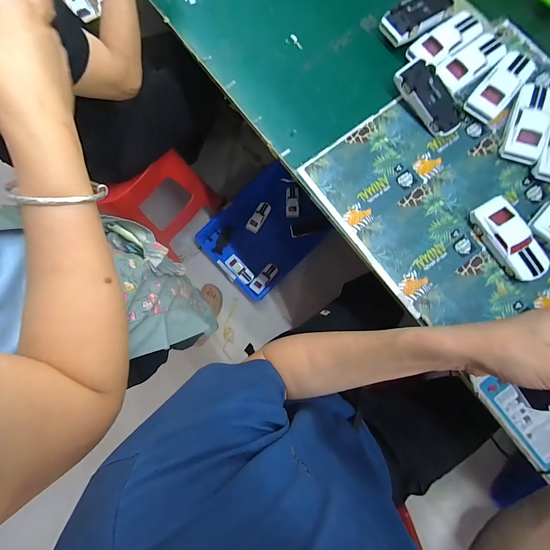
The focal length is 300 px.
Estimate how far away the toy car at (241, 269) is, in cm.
121.3
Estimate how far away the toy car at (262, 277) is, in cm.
119.9
